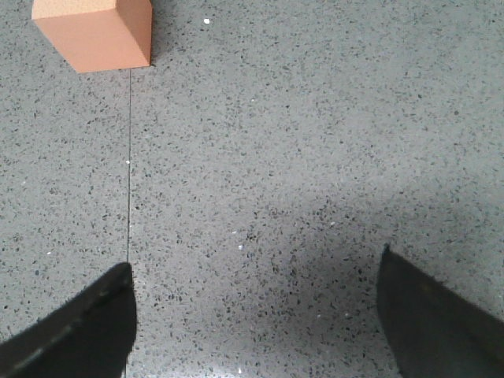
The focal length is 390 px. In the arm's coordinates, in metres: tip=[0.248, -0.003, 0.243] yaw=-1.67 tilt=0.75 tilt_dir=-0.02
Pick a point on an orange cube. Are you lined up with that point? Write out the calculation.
Orange cube: at (97, 31)
Going straight down, the gripper lands at: (276, 313)
Gap right in the image ≈ -0.115 m
Gap up in the image ≈ 0.187 m
Image right, in the arm's axes = (cos(yaw), sin(yaw)) = (cos(-1.67), sin(-1.67)) = (-0.099, -0.995)
Image up, in the arm's axes = (-sin(yaw), cos(yaw)) = (0.995, -0.099)
Move = gap right × image right + gap up × image up = -0.115 × (-0.099, -0.995) + 0.187 × (0.995, -0.099) = (0.197, 0.096) m
Goal = tip + move = (0.248, -0.003) + (0.197, 0.096) = (0.445, 0.093) m
Length of the move = √(0.197² + 0.096²) = 0.219 m
Lined up (within 0.02 m)? 0.219 ≥ 0.02, so no
